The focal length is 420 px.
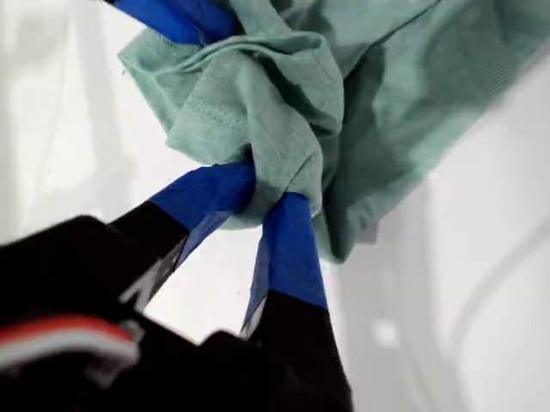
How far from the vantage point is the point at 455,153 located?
0.726ft
